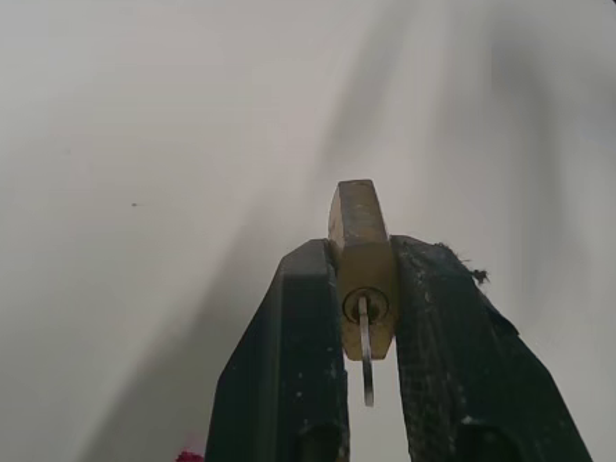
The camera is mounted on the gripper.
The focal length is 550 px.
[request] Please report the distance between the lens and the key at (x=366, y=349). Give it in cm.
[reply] approx. 9.2 centimetres
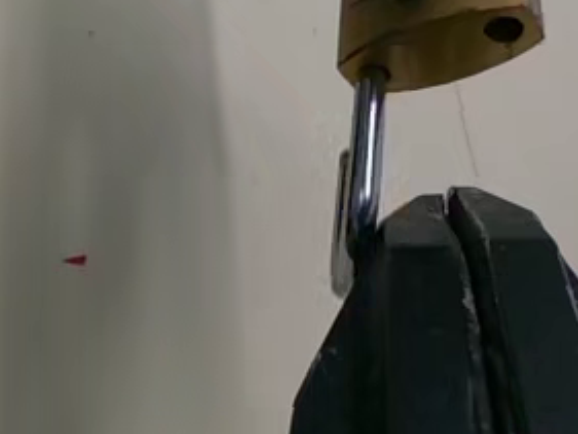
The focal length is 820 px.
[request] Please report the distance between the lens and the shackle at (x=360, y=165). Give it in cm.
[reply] approx. 9.6 centimetres
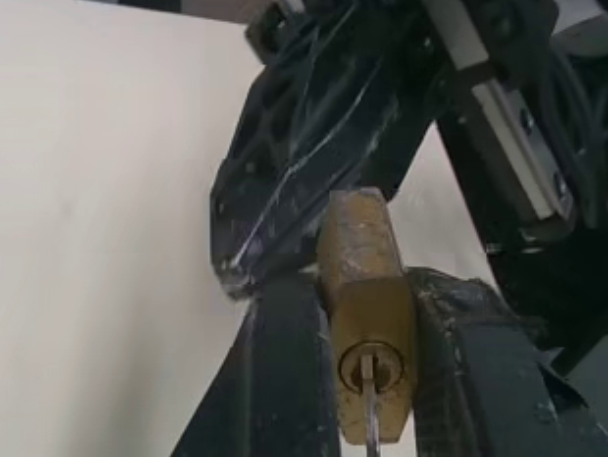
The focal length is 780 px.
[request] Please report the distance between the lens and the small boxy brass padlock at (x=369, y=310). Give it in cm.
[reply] approx. 9.3 centimetres
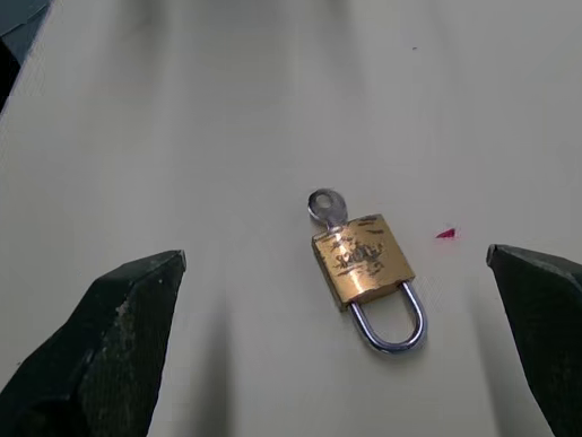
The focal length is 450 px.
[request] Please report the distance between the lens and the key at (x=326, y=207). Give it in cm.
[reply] approx. 15.1 centimetres
